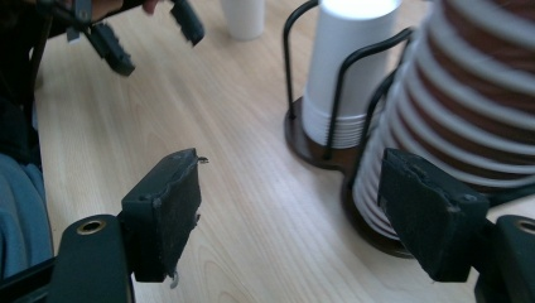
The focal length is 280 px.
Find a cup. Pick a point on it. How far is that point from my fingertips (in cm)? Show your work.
Where the fingertips would meet: at (288, 167), depth: about 11.2 cm
Cup: at (240, 22), depth: about 40.1 cm
Ahead = object depth - fingertip depth = 40.1 - 11.2 = 28.9 cm
Right of the fingertips: about -4.7 cm
Down from the fingertips: about -19.6 cm
Total distance = sqrt(ahead^2 + right^2 + down^2) = sqrt(28.9^2 + (-4.7)^2 + (-19.6)^2) = 35.2 cm
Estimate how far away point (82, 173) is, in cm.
31.0
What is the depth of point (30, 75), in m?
0.39
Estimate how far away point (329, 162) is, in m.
0.28
